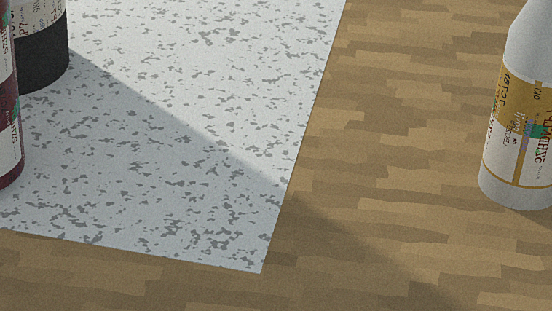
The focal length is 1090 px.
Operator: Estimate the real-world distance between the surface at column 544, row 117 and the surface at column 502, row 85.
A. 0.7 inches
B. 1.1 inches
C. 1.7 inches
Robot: B
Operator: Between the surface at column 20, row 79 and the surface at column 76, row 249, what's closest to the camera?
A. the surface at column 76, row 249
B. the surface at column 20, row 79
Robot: A
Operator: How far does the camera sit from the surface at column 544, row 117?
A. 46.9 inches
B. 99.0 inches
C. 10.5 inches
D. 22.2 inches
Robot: D
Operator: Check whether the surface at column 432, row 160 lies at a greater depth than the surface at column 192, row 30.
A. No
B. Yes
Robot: A
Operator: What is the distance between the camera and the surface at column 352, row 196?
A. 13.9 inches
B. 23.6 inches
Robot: B
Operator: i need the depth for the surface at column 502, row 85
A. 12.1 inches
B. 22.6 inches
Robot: B
